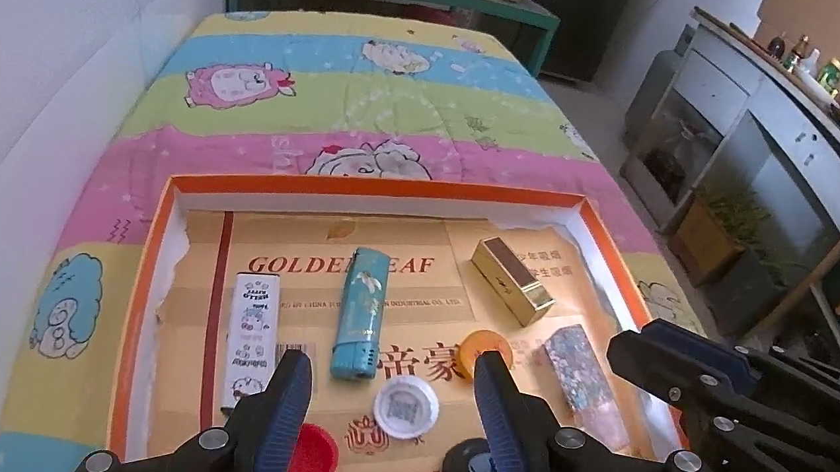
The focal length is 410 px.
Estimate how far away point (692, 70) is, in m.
1.030
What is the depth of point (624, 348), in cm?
14.2
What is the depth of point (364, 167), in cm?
31.4
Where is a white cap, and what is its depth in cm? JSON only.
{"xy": [404, 405], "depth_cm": 18.8}
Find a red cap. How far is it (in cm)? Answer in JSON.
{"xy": [316, 455], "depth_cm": 16.6}
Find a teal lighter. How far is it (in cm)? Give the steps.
Pixel: (353, 360)
Endpoints: (340, 311), (382, 318)
Size in the image = √((382 - 340)² + (318 - 311)²) = 43 px
Physical size ≈ 2.2 cm
Depth = focal length × physical size / size in the image = 410 × 2.2 / 43 = 21.0 cm
